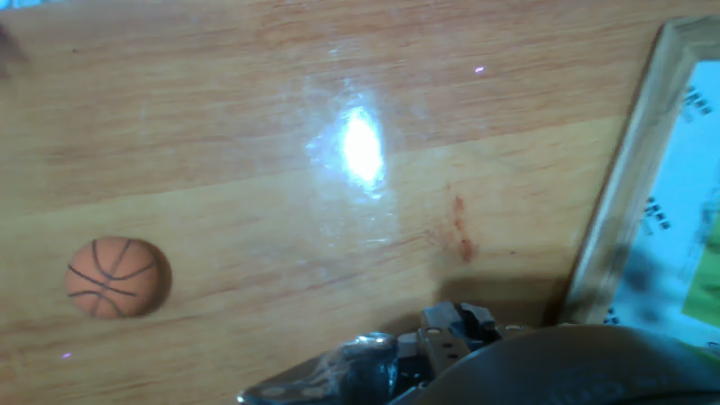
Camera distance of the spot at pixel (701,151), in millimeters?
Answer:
About 340 mm.
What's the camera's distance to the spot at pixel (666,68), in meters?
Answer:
About 0.367 m.
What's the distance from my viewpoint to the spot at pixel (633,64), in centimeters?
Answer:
About 38.9 cm.
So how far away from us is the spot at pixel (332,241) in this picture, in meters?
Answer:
About 0.397 m.
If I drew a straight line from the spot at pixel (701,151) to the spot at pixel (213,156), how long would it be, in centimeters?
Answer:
About 34.9 cm.
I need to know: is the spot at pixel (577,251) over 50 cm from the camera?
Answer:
No.
